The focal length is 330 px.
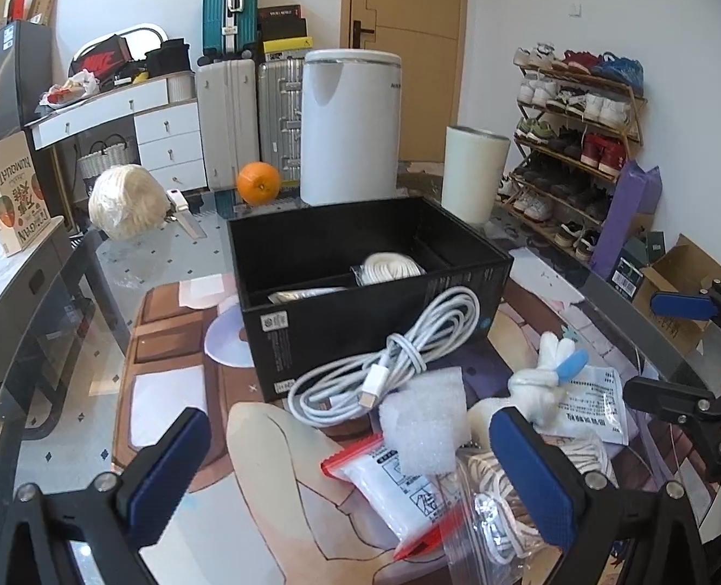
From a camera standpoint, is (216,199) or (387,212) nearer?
(387,212)

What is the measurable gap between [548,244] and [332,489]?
17.05 inches

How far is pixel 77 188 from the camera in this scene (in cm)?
141.2

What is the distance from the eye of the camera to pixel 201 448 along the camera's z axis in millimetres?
90

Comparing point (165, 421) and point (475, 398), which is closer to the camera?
point (165, 421)

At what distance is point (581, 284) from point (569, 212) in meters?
1.499

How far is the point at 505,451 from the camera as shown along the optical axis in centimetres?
9.3

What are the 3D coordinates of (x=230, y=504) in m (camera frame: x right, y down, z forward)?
(-0.068, 0.109, 0.137)

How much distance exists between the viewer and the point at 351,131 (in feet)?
1.285

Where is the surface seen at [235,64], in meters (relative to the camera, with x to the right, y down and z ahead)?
(-0.586, -1.111, 1.246)

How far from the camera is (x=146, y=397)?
18.5cm

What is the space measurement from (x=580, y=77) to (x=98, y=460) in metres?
2.157

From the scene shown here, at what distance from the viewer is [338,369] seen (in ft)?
0.632

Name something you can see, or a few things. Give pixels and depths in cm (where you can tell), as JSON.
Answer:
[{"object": "white appliance", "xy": [348, 127], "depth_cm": 38.8}, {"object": "cream cup", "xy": [473, 173], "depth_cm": 37.7}, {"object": "black box", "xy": [332, 327], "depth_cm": 17.8}, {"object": "white cable coil", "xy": [392, 359]}, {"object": "white rope coil", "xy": [389, 270]}, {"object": "shoe rack", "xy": [571, 132], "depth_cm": 126.7}]

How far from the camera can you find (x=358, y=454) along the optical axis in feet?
0.494

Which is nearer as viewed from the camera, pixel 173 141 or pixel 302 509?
pixel 302 509

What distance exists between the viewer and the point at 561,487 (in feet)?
0.198

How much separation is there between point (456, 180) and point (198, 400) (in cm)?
37.3
